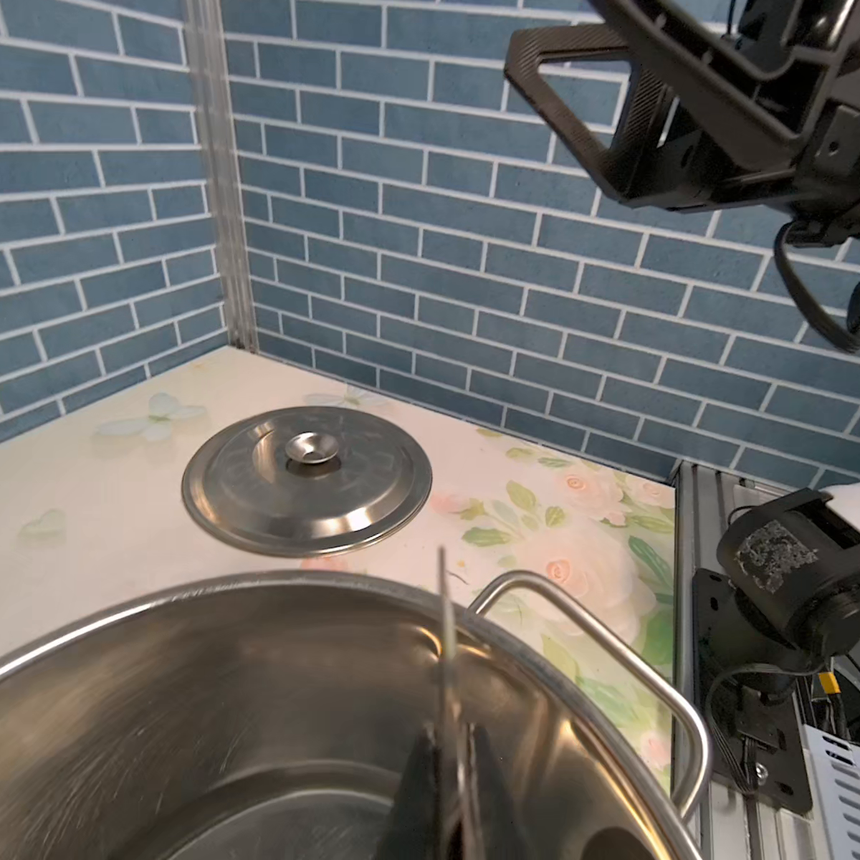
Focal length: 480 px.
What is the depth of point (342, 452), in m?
0.54
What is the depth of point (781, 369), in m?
0.55
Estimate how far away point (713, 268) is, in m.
0.53
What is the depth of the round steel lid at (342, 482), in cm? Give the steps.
Physical size ≈ 25.5 cm
Endpoints: (181, 482), (432, 482)
Size in pixels = 432 - 181 = 251 px
Depth = focal length · physical size / size in pixels = 480 · 25.5 / 251 = 48.8 cm
